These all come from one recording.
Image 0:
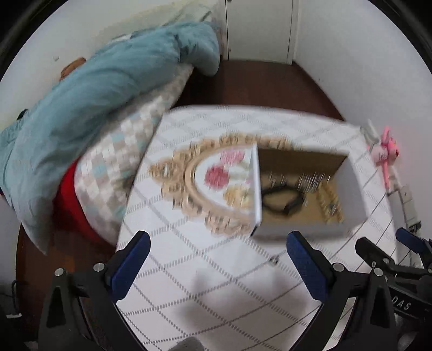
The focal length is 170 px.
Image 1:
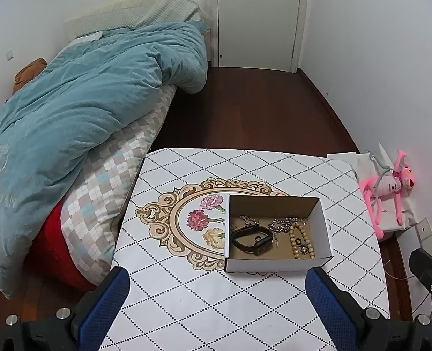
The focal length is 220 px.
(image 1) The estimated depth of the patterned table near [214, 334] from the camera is 27 centimetres.
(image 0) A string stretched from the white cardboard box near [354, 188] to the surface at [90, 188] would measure 48 centimetres.
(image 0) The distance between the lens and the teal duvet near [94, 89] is 25 centimetres.
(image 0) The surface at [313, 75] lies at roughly 126 centimetres from the camera.
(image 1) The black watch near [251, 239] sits 39 centimetres from the camera.
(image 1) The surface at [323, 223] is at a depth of 34 centimetres.
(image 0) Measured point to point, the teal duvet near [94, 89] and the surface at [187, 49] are 48 centimetres apart.
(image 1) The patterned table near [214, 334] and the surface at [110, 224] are 32 centimetres apart.
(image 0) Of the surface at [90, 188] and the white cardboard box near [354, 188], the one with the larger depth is the surface at [90, 188].
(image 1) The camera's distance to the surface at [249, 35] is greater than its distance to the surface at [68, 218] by 151 centimetres.
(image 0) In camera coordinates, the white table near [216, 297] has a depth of 19 centimetres.
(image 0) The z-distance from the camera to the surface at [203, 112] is 39 centimetres.
